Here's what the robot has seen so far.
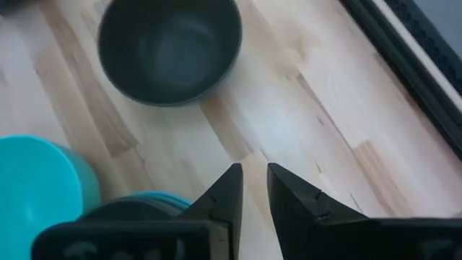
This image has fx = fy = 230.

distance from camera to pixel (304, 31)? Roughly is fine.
302 mm

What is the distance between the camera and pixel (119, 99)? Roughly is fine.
308 mm

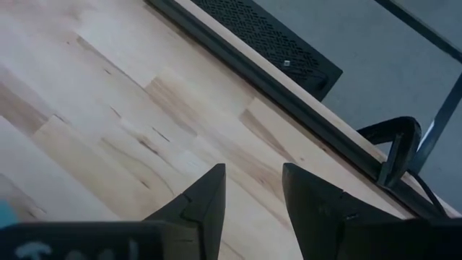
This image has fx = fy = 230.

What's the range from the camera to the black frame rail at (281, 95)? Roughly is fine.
308 mm

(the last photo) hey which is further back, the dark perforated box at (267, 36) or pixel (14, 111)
the dark perforated box at (267, 36)

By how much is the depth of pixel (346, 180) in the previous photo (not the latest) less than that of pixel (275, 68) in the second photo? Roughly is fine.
48 mm

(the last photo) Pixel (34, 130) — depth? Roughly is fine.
273 mm

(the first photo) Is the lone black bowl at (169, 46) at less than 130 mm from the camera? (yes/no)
no

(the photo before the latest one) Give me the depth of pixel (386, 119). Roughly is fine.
279 mm

